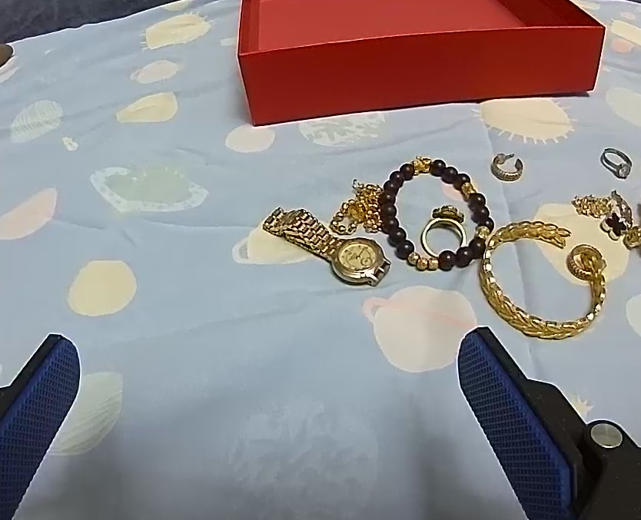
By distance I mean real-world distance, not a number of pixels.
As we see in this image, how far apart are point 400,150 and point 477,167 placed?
4.4 centimetres

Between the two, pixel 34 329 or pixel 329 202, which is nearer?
pixel 34 329

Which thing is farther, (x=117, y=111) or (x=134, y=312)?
(x=117, y=111)

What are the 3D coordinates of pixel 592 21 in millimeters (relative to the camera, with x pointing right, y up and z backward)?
(191, 154, -256)

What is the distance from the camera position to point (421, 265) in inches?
8.04

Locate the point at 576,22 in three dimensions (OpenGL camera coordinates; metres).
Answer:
(0.191, 0.164, -0.278)

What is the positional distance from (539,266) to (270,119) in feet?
0.579

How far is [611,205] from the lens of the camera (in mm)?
217

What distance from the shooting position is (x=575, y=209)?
0.722ft

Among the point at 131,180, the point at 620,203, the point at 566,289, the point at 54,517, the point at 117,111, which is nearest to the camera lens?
the point at 54,517

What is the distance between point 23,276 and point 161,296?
3.28 inches

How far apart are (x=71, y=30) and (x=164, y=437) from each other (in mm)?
492

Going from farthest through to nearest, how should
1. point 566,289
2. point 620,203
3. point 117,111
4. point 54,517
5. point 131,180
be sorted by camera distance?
point 117,111
point 131,180
point 620,203
point 566,289
point 54,517

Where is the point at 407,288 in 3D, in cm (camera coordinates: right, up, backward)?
(3.7, -1.2, -19.8)

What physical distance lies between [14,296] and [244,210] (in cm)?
12.7

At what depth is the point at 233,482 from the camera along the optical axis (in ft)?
0.489

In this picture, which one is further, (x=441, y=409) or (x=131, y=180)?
(x=131, y=180)

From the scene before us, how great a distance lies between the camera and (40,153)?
28.4cm

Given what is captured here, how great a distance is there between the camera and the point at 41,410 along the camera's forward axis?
87 mm

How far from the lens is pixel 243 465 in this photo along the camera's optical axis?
0.502 ft

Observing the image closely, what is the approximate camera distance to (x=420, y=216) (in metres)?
0.226

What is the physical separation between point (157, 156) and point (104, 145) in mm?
46

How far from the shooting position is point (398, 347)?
0.180 m
